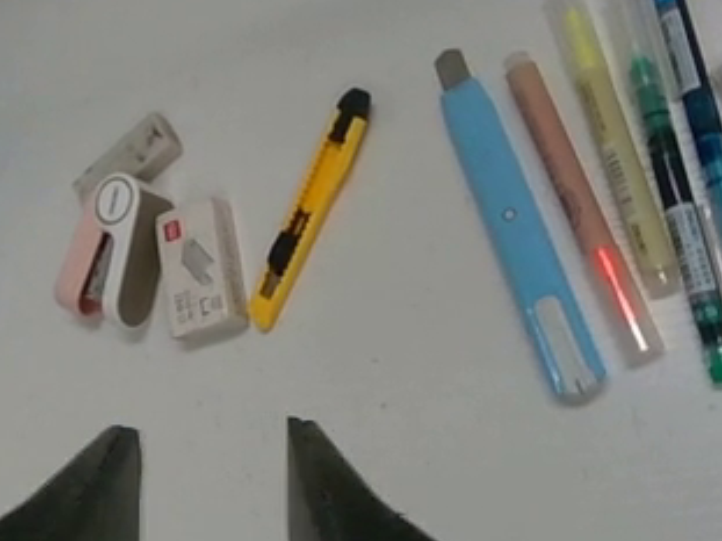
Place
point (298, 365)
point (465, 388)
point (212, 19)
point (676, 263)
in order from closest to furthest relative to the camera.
point (676, 263)
point (465, 388)
point (298, 365)
point (212, 19)

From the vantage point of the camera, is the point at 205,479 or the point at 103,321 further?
the point at 103,321

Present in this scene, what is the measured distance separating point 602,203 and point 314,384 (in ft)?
0.411

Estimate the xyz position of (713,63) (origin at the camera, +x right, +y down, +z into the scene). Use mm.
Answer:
(116, -68, 326)

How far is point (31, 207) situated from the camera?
1.458ft

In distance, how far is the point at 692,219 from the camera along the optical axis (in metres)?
0.311

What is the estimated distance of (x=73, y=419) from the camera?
1.334ft

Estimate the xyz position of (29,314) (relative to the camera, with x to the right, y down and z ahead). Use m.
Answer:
(-0.162, 0.021, 0.431)

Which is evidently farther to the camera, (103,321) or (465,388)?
(103,321)

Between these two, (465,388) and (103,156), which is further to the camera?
(103,156)

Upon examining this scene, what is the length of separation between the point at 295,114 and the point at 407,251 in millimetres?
81

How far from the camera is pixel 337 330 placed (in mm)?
362

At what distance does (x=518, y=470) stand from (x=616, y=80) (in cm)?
14.0

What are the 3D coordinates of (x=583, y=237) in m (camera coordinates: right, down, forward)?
(0.075, -0.011, 0.326)

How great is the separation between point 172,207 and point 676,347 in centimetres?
21.5

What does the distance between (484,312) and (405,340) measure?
31 millimetres

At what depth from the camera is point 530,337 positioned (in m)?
0.331

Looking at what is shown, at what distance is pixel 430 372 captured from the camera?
343mm

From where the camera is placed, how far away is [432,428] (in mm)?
338

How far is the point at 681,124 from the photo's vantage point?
32.5cm

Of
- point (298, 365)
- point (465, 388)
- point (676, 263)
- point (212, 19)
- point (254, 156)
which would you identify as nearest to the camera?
point (676, 263)

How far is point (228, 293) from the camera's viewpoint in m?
0.372

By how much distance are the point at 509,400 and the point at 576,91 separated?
0.113 m
